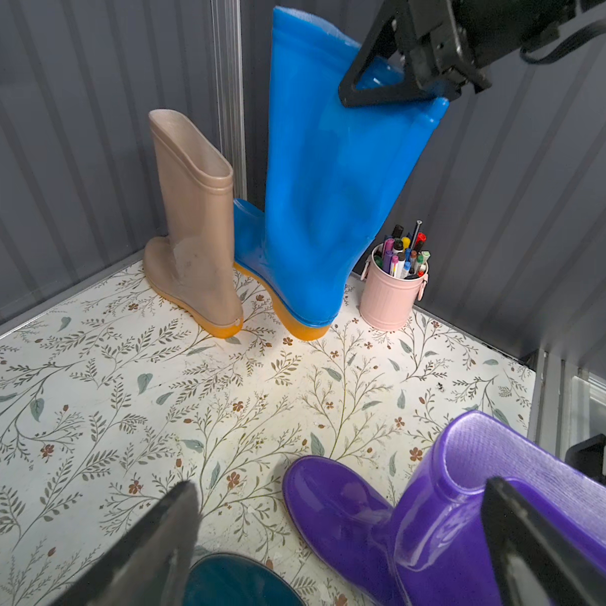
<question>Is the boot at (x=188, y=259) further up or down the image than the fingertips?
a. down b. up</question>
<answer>b</answer>
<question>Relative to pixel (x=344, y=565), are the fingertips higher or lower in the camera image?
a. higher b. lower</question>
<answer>a</answer>
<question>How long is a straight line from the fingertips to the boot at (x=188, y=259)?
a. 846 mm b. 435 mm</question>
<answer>b</answer>
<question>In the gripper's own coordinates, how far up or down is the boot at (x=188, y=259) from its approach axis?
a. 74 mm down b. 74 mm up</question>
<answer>a</answer>
